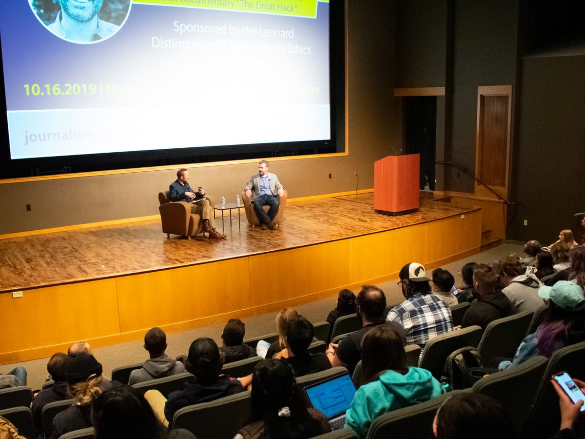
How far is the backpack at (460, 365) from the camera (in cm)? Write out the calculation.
Opposite edges: (462, 347), (462, 389)
True size ≈ 22.5 cm
Size in pixels = 389 − 347 = 42 px
Focal length ≈ 610 px
Distance = focal length × true size ÷ size in pixels = 610 × 22.5 ÷ 42 = 326.8 cm
